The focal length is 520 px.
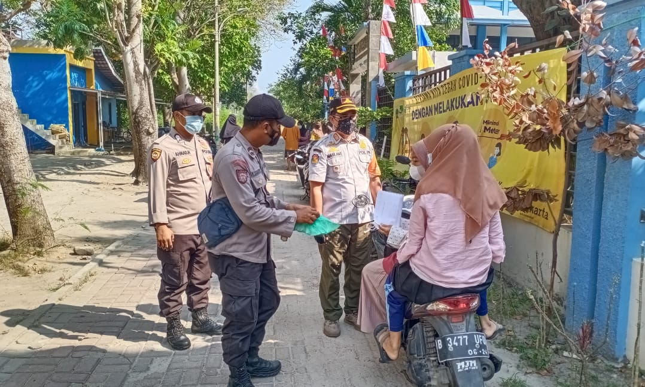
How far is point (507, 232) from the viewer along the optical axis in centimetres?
518

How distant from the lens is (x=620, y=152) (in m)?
3.22

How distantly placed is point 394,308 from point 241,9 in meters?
17.9

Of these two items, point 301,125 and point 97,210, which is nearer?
point 97,210

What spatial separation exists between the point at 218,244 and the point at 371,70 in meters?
10.2

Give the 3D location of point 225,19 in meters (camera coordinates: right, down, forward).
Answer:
(-3.52, -6.35, 19.06)

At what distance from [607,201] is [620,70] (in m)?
0.85

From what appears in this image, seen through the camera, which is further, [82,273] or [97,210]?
[97,210]

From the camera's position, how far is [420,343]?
3021 mm

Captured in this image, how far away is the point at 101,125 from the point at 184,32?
7.49 meters

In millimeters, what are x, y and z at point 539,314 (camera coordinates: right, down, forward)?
(1652, 923, 3971)

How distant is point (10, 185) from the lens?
6.27 m

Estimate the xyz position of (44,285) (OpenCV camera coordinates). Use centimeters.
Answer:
(-293, 97, 552)

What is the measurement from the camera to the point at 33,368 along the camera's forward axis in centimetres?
372

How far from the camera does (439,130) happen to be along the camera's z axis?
2807 mm

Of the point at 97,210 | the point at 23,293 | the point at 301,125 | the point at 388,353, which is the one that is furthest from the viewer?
the point at 301,125

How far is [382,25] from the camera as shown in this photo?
11.1 meters

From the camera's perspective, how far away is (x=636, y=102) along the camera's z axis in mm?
3234

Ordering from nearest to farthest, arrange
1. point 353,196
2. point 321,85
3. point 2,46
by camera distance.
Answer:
point 353,196
point 2,46
point 321,85

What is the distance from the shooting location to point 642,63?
2.94 metres

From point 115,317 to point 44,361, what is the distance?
868mm

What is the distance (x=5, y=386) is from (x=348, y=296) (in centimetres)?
256
